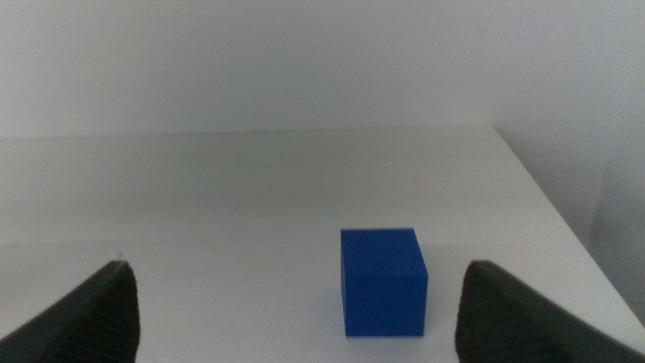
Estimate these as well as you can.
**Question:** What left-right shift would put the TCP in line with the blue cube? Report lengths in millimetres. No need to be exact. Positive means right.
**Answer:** 62

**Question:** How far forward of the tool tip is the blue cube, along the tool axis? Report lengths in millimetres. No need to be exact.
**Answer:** 184

